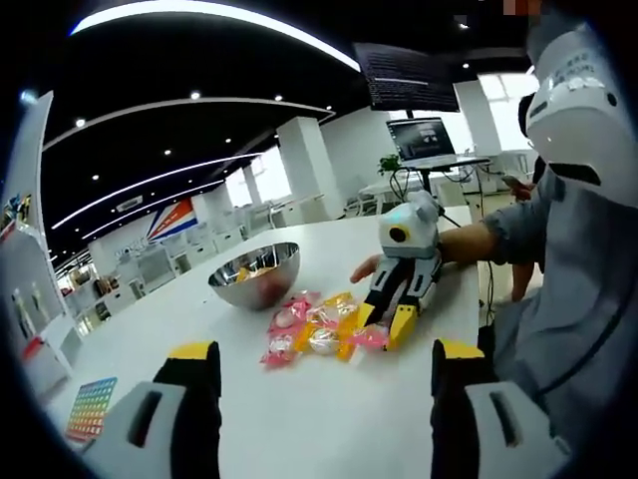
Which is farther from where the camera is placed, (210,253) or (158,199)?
(158,199)

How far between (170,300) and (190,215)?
21.268ft

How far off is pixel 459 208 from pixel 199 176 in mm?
6829

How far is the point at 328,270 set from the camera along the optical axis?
1.606ft

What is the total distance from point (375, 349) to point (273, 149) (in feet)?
19.820

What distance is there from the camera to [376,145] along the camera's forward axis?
4588 mm

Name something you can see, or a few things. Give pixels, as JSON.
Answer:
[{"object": "bowl", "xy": [255, 276]}]

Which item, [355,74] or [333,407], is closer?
[333,407]

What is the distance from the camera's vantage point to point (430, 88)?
2.429 ft

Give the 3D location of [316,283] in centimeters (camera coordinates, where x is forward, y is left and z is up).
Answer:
(44.3, 2.1, -8.6)

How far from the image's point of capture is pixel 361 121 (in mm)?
4547

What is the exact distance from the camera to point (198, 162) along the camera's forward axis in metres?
4.533

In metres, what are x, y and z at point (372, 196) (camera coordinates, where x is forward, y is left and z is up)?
(2.675, -0.601, 0.621)

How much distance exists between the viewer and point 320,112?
4.382 metres

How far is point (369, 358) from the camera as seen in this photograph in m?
0.214

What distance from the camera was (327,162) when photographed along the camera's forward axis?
4.663 meters

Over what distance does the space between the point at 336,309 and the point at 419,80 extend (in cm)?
106.9

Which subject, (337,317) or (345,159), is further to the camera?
(345,159)
